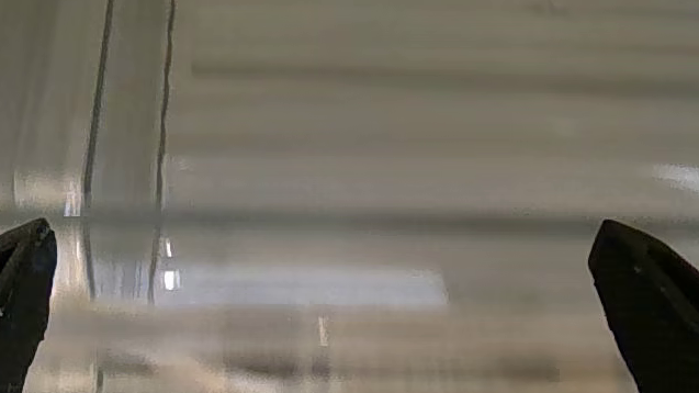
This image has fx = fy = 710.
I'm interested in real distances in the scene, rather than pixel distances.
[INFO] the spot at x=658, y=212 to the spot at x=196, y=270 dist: 0.199 m.
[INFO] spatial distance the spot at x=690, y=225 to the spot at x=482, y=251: 0.091 m.
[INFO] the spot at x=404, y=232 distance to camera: 0.300 m.
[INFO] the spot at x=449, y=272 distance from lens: 0.306 m.
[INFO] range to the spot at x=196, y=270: 0.291 m.
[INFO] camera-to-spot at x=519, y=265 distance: 0.309 m.
